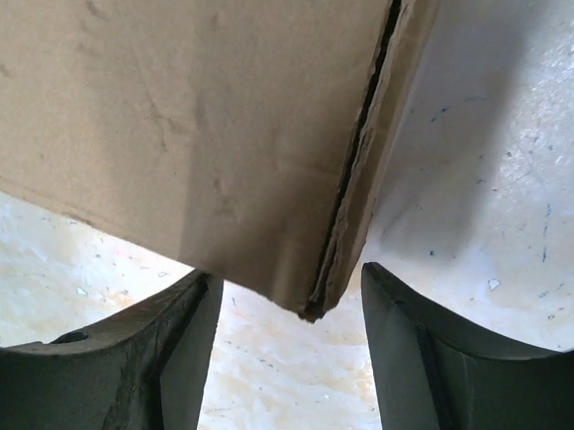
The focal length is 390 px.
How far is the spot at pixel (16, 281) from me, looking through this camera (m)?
0.295 metres
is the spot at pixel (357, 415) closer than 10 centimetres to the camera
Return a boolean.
False
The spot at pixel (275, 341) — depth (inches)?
8.5 inches
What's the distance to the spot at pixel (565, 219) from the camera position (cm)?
12.5 centimetres
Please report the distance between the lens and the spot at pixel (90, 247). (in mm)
235 millimetres
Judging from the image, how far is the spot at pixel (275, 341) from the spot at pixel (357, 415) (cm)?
6.9 centimetres
